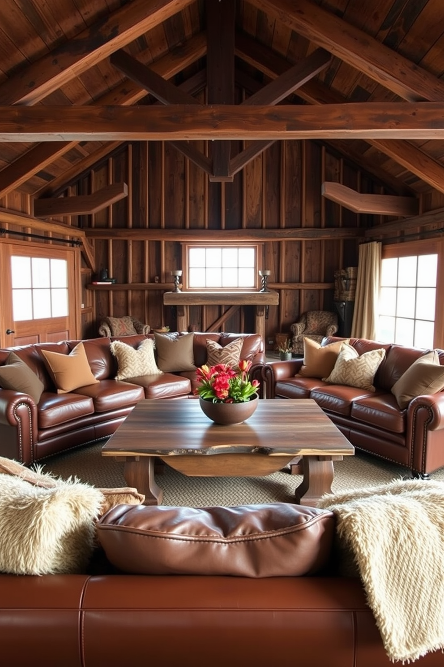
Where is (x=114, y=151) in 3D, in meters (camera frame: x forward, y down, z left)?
(7.50, -3.19, 1.88)

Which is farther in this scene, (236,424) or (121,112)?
(121,112)

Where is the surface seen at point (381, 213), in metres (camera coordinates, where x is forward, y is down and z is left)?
(5.95, -1.67, -2.22)

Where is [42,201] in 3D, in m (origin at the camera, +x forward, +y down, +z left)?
(6.09, -1.88, 2.56)

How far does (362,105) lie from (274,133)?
30.7 inches

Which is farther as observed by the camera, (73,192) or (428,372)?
(73,192)

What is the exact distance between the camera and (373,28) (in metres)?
3.93

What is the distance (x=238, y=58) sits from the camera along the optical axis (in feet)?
22.2

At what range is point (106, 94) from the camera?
18.2ft

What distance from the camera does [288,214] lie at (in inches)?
306

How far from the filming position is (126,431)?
288 cm

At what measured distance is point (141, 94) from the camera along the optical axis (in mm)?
5797

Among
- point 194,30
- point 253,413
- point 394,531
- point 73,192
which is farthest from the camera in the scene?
point 73,192

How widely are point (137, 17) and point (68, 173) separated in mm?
3305

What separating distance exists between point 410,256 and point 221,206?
336 cm

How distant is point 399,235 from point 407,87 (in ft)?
9.43

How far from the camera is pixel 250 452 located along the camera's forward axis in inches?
105

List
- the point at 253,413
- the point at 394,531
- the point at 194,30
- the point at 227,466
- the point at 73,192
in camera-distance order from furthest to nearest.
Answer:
1. the point at 73,192
2. the point at 194,30
3. the point at 253,413
4. the point at 227,466
5. the point at 394,531

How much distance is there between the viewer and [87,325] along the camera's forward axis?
7.88 metres

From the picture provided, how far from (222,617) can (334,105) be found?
3949 mm

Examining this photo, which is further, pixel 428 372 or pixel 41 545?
pixel 428 372

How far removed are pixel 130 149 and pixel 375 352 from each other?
582 cm

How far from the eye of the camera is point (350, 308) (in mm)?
7402
